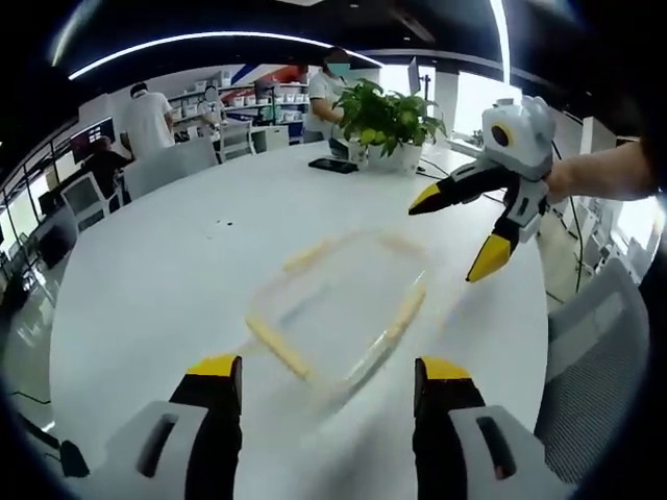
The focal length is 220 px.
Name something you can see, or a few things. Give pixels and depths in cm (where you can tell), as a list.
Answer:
- plant [388, 109]: 57.2 cm
- black phone [334, 165]: 71.4 cm
- table [156, 281]: 27.3 cm
- clear container [339, 302]
- person [149, 117]

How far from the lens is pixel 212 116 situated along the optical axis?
3335 mm

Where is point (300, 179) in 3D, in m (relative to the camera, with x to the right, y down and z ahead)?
(-0.086, -0.229, 0.615)

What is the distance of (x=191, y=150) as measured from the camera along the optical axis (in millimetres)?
782

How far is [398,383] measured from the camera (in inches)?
7.07

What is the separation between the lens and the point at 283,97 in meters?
4.504

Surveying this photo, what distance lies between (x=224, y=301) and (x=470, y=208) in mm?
614

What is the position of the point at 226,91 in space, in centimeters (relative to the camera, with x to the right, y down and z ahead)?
(-261.2, -421.4, 392.2)

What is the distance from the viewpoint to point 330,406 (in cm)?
16.4

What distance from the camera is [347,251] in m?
0.341

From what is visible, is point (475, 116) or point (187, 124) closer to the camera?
point (475, 116)

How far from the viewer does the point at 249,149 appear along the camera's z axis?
274.1cm

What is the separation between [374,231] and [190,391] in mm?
369

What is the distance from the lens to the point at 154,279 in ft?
0.907

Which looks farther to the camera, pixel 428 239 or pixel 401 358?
pixel 428 239

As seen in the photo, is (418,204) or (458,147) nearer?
(418,204)

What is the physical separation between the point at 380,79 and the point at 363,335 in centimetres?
666.3

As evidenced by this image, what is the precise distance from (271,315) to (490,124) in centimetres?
31.8
